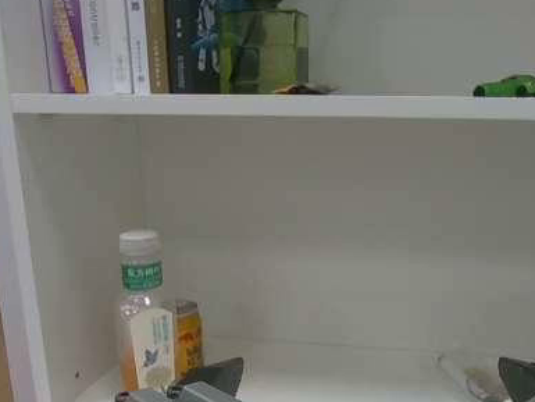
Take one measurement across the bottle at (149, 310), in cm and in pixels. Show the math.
Physical size: about 5.3 cm
Opposite edges: (118, 310), (170, 310)
Size in pixels = 170 - 118 = 52 px
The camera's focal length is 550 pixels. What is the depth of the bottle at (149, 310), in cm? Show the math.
Distance = focal length * physical size / size in pixels = 550 * 5.3 / 52 = 56.1 cm
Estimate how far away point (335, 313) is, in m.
0.778
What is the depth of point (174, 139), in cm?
75.1
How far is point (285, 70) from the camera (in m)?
0.580
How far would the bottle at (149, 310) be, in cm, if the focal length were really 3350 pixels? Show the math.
Distance = focal length * physical size / size in pixels = 3350 * 5.3 / 52 = 341.4 cm
